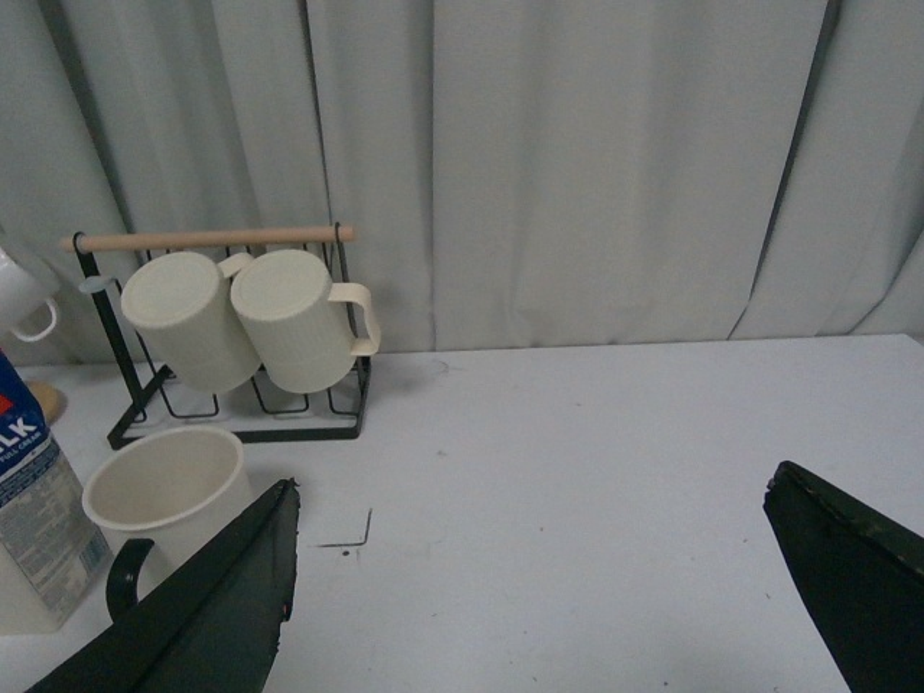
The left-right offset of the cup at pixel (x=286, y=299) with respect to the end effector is 139mm to the left.
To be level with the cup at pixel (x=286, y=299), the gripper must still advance 312mm.
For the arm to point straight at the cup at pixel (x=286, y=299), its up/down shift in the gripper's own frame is 109mm down.
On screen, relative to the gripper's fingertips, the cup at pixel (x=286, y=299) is higher.
